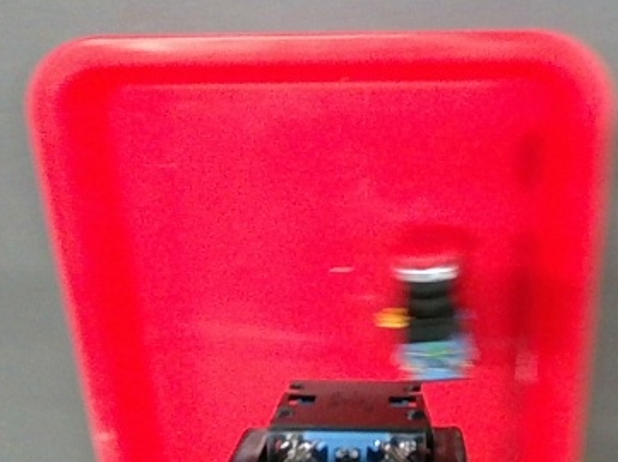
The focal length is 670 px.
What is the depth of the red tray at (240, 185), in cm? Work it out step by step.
True size ≈ 27.1 cm
Edges: (63, 289), (595, 280)
Size in pixels = √((595 − 63)² + (289 − 280)²) = 532 px
Depth = focal length × true size ÷ size in pixels = 670 × 27.1 ÷ 532 = 34.1 cm
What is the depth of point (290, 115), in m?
0.33
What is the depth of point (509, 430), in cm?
39.2
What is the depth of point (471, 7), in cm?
31.1
